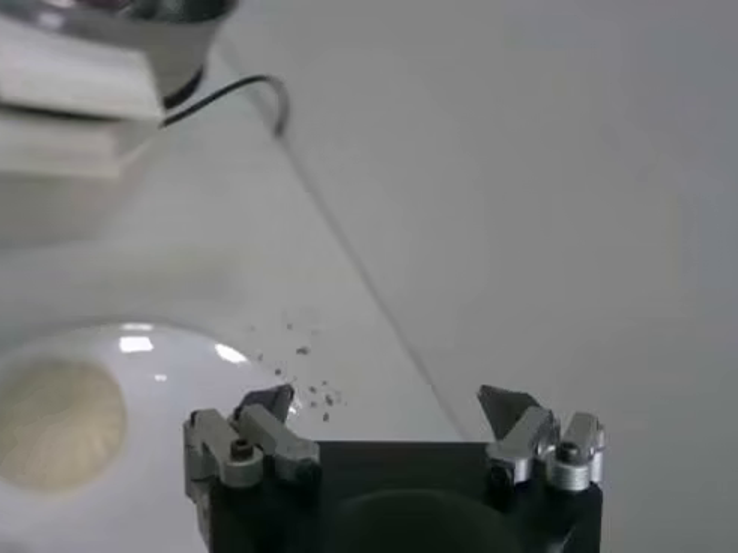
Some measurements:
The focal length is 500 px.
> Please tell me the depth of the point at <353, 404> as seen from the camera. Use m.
It's about 0.482 m away.
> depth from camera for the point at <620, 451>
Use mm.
It's 482 mm away.
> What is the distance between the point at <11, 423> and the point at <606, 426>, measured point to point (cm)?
Looks like 48.8 cm.
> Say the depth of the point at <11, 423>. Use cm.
Maybe 29.7 cm.
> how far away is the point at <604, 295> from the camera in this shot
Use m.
Roughly 0.470 m from the viewpoint.
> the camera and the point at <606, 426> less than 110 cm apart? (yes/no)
Yes.
